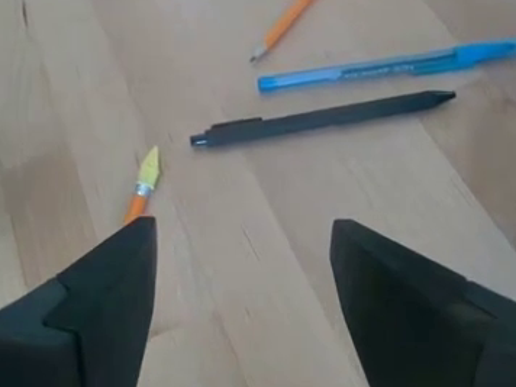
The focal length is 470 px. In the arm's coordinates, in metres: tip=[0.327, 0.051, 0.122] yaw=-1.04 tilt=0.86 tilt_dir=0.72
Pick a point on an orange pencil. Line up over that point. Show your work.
Orange pencil: at (142, 192)
Where the gripper would land: (282, 336)
Error right in the image ≈ -0.071 m
Error up in the image ≈ 0.078 m
Image right, in the arm's axes = (cos(yaw), sin(yaw)) = (cos(-1.04), sin(-1.04)) = (0.506, -0.862)
Image up, in the arm's axes = (-sin(yaw), cos(yaw)) = (0.862, 0.506)
Move = error right * image right + error up * image up = -0.071 * (0.506, -0.862) + 0.078 * (0.862, 0.506) = (0.031, 0.101) m
Goal = tip + move = (0.327, 0.051) + (0.031, 0.101) = (0.358, 0.152) m
Length of the move = sqrt(0.031^2 + 0.101^2) = 0.106 m
Already lined up (within 0.02 m)? 0.106 >= 0.02, so no
